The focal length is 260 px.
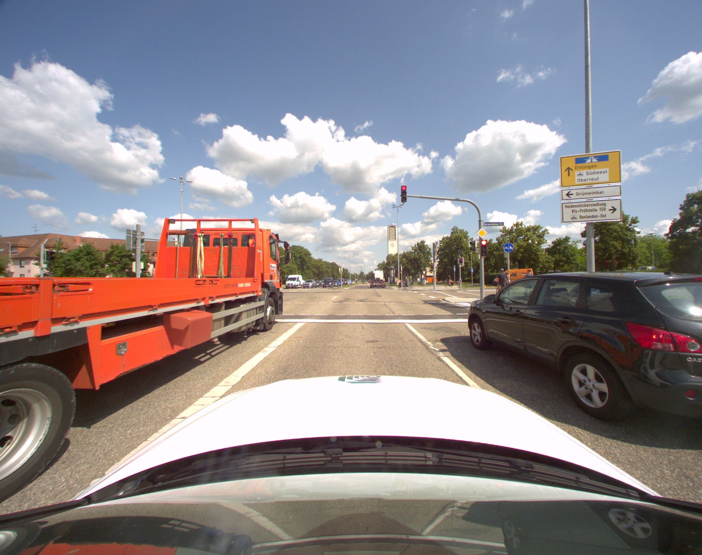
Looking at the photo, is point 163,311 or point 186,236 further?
point 186,236

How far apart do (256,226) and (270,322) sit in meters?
2.78

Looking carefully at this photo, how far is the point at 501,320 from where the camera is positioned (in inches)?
176

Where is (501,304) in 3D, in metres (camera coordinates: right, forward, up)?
(2.61, 4.70, -0.51)

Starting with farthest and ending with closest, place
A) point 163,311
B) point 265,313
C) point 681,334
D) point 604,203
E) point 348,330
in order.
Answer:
point 604,203
point 348,330
point 265,313
point 163,311
point 681,334

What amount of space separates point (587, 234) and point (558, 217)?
122 feet

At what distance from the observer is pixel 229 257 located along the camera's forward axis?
668 cm

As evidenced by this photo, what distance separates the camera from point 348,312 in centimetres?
1100

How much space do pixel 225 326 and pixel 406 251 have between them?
66.7m

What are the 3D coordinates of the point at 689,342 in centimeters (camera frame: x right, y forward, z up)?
(289, 228, -57)

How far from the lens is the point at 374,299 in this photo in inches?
693

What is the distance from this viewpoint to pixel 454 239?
58617 mm

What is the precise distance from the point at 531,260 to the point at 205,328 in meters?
45.5

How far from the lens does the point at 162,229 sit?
6.49 metres

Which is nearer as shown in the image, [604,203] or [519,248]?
[604,203]

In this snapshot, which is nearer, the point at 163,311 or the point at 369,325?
the point at 163,311

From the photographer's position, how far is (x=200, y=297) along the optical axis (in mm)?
4006

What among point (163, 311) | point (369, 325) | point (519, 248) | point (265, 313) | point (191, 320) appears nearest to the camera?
point (163, 311)

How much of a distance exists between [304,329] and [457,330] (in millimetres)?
4279

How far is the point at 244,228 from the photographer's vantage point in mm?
7340

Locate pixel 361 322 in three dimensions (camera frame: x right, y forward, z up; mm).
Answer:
(177, 8543, -1497)

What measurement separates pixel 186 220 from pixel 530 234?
45482 mm

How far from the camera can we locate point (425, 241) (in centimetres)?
5872
